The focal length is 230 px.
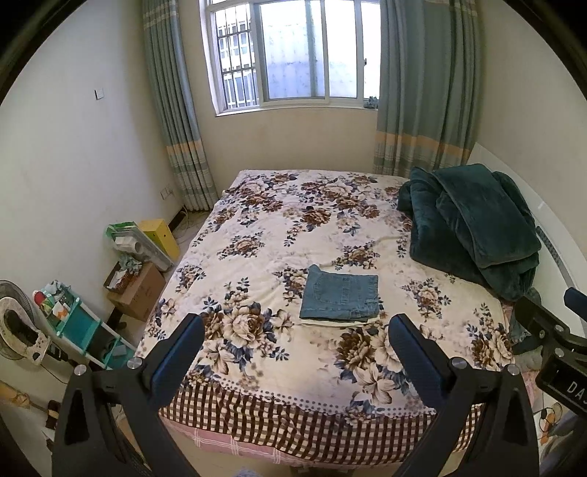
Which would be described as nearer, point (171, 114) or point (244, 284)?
point (244, 284)

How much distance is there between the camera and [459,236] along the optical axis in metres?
0.86

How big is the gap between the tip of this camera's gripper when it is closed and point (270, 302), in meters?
0.80

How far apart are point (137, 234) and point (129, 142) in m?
0.84

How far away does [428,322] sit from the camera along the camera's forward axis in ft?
2.55

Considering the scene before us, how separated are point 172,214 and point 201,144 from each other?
2.624 ft

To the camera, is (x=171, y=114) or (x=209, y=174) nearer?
(x=171, y=114)

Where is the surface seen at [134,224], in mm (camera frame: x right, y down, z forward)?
(-1144, -168, 1288)

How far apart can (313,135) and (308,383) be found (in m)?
1.74

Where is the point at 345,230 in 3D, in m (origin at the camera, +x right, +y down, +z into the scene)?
(0.263, -0.092, 1.191)

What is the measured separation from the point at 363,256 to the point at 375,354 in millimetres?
489

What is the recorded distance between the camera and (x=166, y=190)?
195.9 centimetres

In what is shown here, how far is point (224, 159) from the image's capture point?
1968 mm

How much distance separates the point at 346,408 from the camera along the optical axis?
57.9 cm

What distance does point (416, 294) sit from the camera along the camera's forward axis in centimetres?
88.0

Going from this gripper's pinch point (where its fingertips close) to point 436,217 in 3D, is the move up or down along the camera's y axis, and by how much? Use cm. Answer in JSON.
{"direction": "up", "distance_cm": 18.4}

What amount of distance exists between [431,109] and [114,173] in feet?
8.38

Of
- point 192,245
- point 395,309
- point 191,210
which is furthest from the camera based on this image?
point 191,210

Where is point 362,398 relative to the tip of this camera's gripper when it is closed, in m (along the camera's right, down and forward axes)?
(0.216, 0.457, 0.468)

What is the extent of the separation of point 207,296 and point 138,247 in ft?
2.97

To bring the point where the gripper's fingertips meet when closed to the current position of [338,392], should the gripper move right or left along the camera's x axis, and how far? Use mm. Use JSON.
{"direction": "right", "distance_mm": 137}

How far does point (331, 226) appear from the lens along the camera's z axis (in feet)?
4.00

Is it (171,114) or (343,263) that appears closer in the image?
(343,263)

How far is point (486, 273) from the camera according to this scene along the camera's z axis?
2.527 feet

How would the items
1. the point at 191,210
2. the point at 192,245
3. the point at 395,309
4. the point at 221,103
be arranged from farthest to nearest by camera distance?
the point at 191,210
the point at 221,103
the point at 192,245
the point at 395,309

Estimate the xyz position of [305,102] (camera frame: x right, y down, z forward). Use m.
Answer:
(0.075, -1.202, 1.587)

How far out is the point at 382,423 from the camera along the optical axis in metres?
0.52
